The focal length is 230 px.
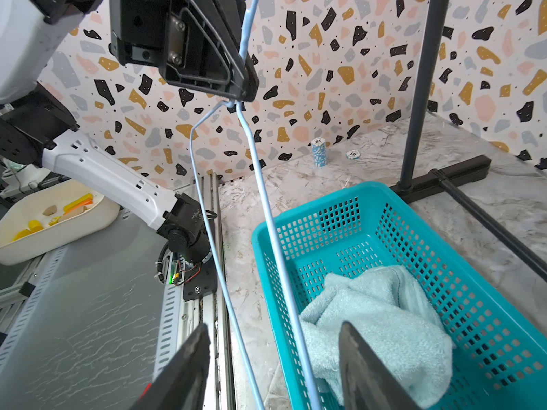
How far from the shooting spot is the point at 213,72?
18.4 cm

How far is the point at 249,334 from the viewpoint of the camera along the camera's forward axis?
402mm

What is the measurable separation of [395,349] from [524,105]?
0.631 m

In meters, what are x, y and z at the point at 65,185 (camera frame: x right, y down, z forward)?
(-0.735, -0.064, 0.813)

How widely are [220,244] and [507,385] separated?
502 millimetres

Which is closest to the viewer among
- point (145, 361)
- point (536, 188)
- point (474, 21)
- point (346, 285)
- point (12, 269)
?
point (346, 285)

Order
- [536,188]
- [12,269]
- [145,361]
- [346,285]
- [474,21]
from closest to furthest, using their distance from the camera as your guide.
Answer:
[346,285]
[145,361]
[536,188]
[474,21]
[12,269]

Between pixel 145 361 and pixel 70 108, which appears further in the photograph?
pixel 70 108

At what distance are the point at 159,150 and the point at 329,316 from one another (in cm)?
64.4

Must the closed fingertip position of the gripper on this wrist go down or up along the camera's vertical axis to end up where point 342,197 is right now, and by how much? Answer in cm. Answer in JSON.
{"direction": "up", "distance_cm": 6.3}

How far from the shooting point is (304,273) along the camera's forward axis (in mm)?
452

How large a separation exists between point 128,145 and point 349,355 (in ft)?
2.533

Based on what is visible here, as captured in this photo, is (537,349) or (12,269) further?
(12,269)

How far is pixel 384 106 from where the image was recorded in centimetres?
77.2

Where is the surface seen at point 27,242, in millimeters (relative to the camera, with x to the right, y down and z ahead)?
(-687, 96, 644)

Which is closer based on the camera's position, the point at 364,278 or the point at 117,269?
the point at 364,278

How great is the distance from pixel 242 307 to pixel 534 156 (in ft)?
2.355

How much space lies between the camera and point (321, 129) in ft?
2.534

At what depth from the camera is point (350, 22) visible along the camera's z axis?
61.1cm

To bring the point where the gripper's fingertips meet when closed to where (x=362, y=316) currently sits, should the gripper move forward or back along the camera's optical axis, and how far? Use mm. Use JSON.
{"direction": "forward", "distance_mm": 188}

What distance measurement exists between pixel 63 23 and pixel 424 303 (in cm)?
56.7

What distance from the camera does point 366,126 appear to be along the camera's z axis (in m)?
0.802

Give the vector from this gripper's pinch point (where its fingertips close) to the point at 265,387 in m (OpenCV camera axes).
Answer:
(-0.014, 0.204, 0.249)

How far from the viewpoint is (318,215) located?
17.22 inches

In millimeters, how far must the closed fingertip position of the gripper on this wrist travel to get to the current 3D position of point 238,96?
152

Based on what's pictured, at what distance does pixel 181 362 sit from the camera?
0.072m

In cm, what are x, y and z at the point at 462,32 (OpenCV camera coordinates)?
(48.7, -41.6, 58.7)
